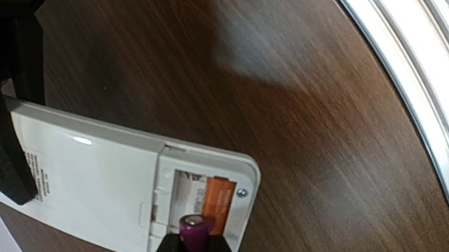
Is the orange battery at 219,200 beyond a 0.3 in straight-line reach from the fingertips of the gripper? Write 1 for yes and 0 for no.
1
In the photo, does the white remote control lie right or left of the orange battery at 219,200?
Left.
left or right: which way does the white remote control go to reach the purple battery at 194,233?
Right.
